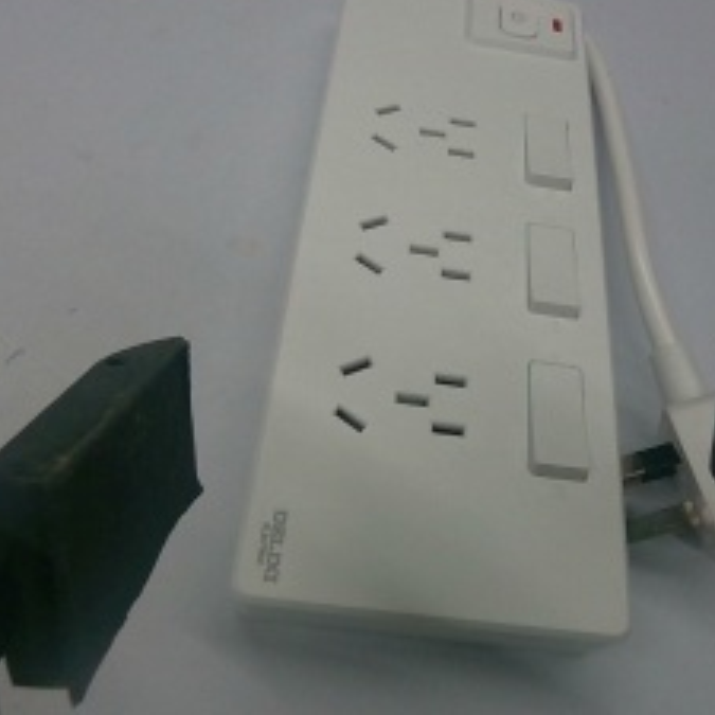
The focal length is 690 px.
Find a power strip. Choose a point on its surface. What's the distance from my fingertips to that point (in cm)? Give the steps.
Where the fingertips would meet: pixel (443, 386), depth ~ 11.2 cm
Power strip: pixel (433, 516), depth ~ 15.3 cm
Forward = object depth - fingertip depth = 15.3 - 11.2 = 4.1 cm
Right of the fingertips ~ 0.1 cm
Down from the fingertips ~ 3.2 cm
Total distance = sqrt(forward**2 + right**2 + down**2) = sqrt(4.1**2 + 0.1**2 + 3.2**2) = 5.2 cm
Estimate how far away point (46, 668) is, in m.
0.068
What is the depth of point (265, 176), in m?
0.225
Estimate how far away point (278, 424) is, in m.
0.159
